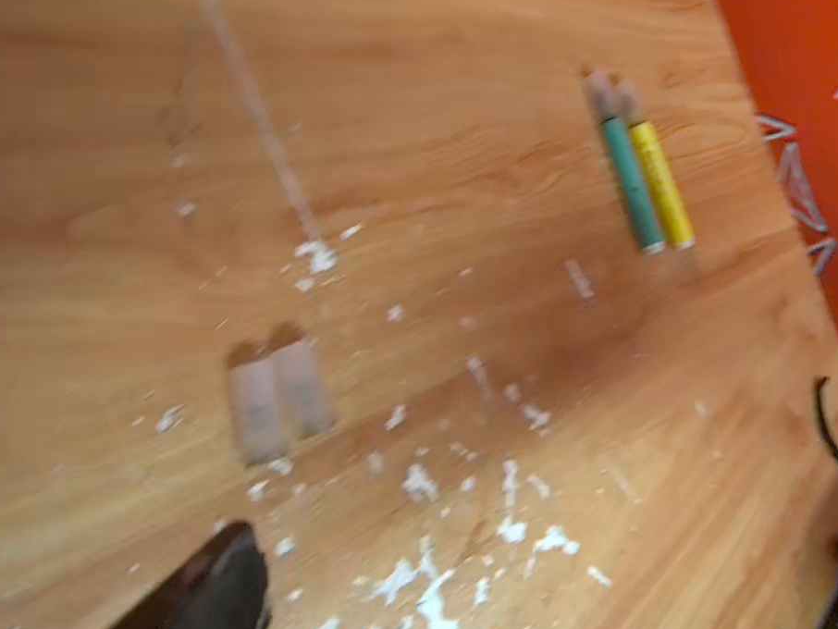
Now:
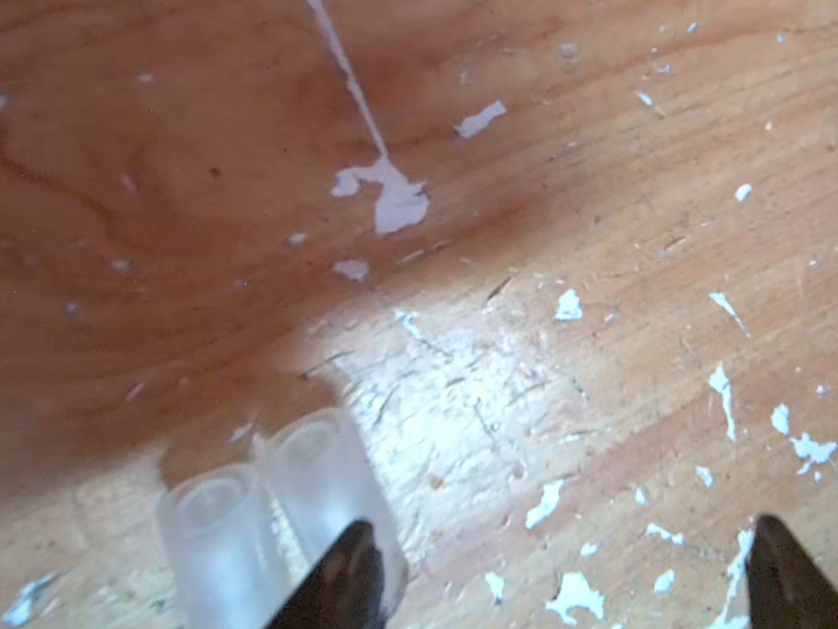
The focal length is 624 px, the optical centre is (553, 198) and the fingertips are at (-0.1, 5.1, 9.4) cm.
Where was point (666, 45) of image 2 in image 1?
[421, 209]
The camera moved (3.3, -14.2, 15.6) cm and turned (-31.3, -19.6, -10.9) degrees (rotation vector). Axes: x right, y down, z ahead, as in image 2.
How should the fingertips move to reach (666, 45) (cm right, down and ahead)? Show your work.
Match in image 1: (421, 209)
Lens distortion: small
Without the rotation = (421, 209) rotated by (31.3, 19.6, 10.9) degrees = (675, -174)
Shift in y = -174 - 45 = -219 px
Pixels from centre = -174 - 198 = -372 px
Depth = (focal length * move down - pixels from centre * move ahead) / shift = (624 * (-14.2) - (-372) * 15.6) / (-219) = (-8860.8 - (-5803.2)) / (-219) = -3057.6 / (-219) = 14.0 cm
Right of the camera: about 2.5 cm
Down from the camera: about -3.2 cm
Offset = (right, down, depth) - fingertips = (2.5, -3.2, 14.0) - (-0.1, 5.1, 9.4) = (2.6, -8.3, 4.6) cm
If I closed now, would that point be between the fingertips? no
